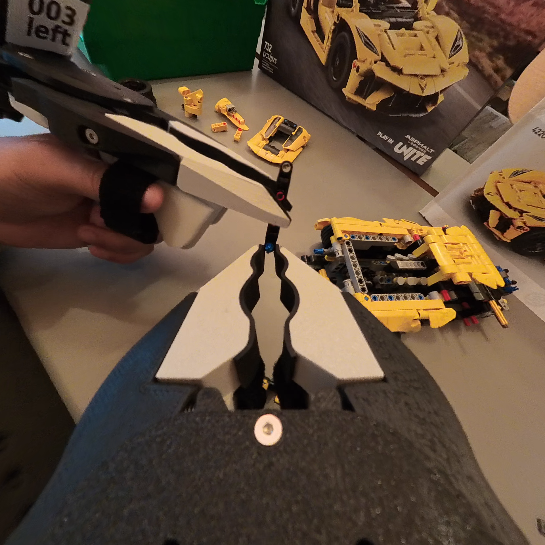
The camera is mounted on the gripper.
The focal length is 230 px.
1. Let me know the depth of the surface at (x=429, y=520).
3.8 cm.
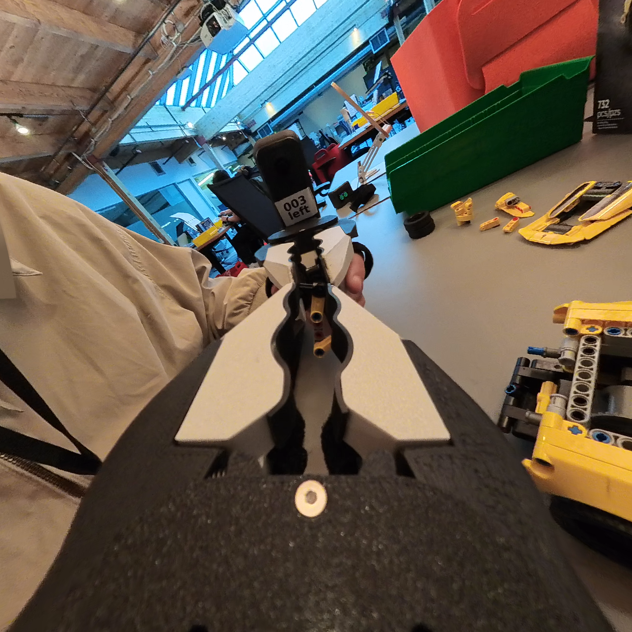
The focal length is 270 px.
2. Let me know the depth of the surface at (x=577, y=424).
12.0 cm.
